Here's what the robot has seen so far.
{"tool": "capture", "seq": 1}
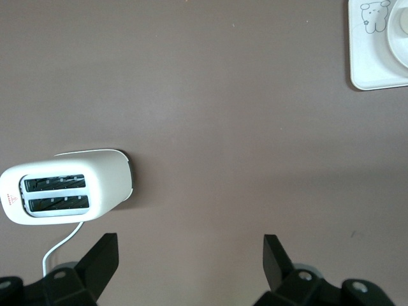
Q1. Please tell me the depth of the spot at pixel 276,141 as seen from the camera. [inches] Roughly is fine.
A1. 23 inches.

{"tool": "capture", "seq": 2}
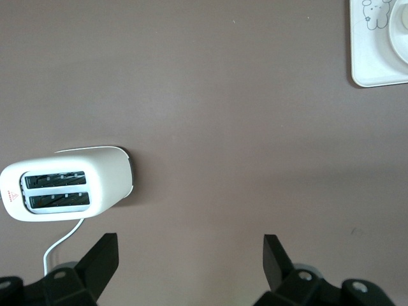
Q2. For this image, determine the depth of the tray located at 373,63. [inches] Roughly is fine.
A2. 21 inches.

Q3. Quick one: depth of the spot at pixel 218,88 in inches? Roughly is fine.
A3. 23 inches.

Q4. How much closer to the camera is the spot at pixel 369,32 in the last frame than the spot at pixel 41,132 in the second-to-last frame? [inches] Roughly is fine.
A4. 4 inches.

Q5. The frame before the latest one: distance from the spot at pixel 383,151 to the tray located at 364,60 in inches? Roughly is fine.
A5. 8 inches.

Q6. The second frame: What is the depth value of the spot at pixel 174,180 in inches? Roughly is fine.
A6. 25 inches.

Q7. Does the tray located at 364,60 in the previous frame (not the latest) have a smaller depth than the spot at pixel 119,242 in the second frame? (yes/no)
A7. Yes.

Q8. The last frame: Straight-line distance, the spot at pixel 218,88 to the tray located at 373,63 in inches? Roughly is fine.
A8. 14 inches.

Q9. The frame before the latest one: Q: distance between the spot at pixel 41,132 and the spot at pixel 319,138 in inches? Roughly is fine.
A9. 27 inches.

